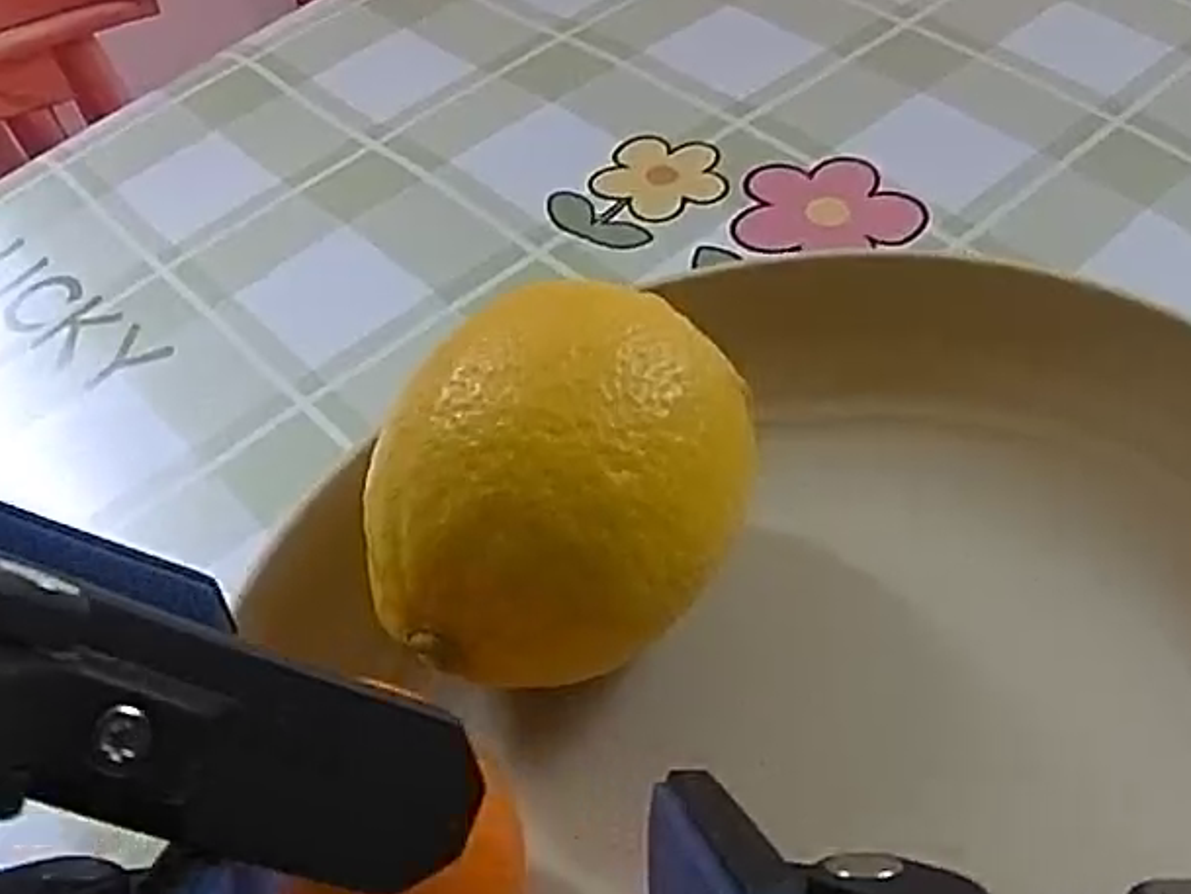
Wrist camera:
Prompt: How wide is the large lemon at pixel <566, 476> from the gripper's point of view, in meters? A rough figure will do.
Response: 0.05 m

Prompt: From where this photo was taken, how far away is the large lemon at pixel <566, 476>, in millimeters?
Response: 197 mm

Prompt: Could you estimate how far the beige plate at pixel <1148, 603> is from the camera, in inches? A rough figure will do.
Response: 8 in

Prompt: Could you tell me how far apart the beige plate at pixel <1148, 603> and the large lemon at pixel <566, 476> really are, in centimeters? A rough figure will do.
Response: 10 cm

